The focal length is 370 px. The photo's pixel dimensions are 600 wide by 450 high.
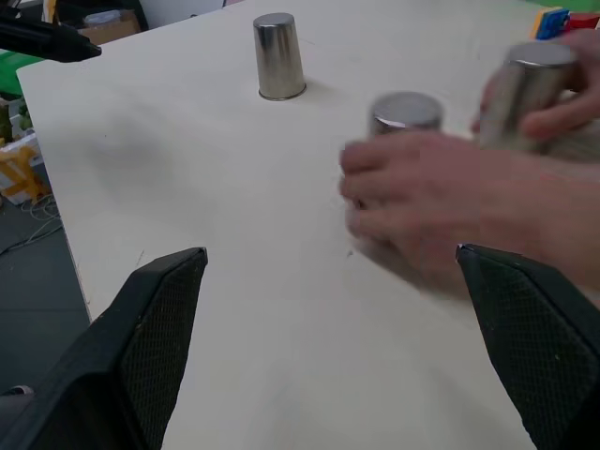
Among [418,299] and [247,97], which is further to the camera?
[247,97]

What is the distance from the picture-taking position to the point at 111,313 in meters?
0.066

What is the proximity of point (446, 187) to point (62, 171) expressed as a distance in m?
0.352

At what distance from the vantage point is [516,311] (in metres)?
0.078

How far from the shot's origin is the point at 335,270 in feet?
0.780

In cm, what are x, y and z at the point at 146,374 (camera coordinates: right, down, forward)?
(-2.6, 2.6, 6.5)

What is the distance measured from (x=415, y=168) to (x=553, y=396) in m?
0.153

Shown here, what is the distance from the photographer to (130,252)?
270mm

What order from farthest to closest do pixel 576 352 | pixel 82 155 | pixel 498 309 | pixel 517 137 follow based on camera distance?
pixel 82 155 > pixel 517 137 > pixel 498 309 > pixel 576 352

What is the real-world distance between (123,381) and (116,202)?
28.7cm

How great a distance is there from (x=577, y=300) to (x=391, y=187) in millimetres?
146

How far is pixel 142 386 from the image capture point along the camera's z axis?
63 mm

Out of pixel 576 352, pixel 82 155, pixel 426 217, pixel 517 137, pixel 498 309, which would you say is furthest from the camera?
pixel 82 155

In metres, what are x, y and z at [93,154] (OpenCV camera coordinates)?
(-0.206, -0.072, 0.375)

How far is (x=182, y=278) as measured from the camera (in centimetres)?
8.5

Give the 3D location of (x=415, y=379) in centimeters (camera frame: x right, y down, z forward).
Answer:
(5.7, 7.4, 17.5)

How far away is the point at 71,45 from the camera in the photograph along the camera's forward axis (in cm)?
27.7

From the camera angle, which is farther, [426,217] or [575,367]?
[426,217]

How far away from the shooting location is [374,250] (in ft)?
0.808

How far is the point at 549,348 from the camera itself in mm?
67

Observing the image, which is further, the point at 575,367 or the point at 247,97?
the point at 247,97

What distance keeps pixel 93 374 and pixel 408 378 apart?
157 mm

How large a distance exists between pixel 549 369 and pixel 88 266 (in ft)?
0.915
